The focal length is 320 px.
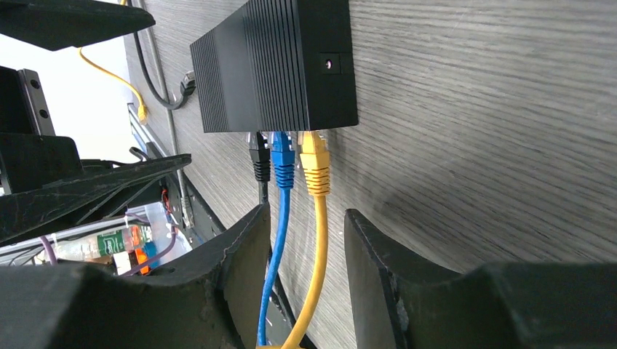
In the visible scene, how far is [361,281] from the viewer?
92 millimetres

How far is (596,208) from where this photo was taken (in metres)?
0.084

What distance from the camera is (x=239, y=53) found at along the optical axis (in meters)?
0.173

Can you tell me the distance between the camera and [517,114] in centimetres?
9.4

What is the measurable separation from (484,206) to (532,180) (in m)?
0.018

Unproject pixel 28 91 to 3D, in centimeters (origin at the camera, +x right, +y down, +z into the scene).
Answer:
(-18.3, -5.5, 20.2)

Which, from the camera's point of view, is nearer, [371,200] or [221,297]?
[221,297]

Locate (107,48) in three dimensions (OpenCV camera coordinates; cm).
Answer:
(-41.0, -25.7, 62.8)

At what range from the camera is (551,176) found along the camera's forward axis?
0.296 feet

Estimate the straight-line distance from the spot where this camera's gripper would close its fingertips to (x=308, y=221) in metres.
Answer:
0.054

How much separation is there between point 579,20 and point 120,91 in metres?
0.782

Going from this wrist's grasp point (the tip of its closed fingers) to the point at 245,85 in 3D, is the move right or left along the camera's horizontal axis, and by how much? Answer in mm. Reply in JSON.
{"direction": "left", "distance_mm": 33}

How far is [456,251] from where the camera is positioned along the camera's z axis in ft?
0.395

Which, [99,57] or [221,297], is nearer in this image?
[221,297]

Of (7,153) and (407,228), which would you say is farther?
(7,153)

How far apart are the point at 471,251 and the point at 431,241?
0.016 m

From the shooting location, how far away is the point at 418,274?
0.227 ft

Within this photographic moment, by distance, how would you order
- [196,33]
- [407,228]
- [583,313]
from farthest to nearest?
[196,33], [407,228], [583,313]

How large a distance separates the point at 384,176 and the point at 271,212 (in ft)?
0.393

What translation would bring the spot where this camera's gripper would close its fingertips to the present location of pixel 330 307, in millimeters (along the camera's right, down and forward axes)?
(16, 68, 52)

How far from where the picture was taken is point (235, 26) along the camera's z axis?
0.563 feet

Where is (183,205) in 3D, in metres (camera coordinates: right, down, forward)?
(-0.177, 0.042, 0.439)

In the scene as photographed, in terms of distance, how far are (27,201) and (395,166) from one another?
175mm

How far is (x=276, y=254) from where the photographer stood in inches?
7.82

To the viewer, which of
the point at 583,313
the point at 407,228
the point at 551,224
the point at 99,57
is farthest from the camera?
the point at 99,57

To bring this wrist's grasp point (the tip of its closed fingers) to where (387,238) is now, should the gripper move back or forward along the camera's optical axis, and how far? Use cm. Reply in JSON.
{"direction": "back", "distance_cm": 5.0}
